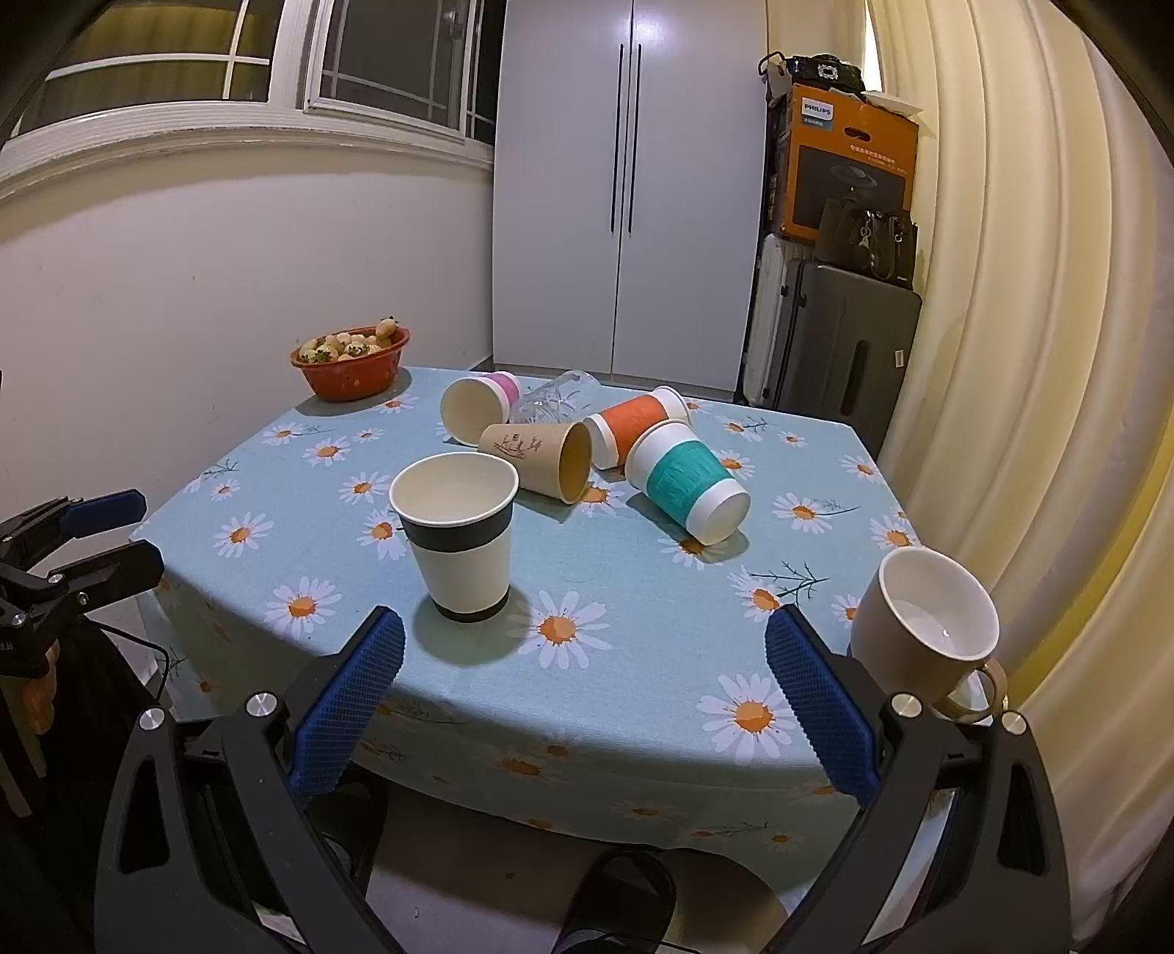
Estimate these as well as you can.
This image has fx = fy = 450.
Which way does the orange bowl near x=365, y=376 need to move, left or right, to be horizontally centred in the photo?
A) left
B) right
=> B
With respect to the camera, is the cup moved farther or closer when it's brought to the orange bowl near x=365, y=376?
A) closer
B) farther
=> B
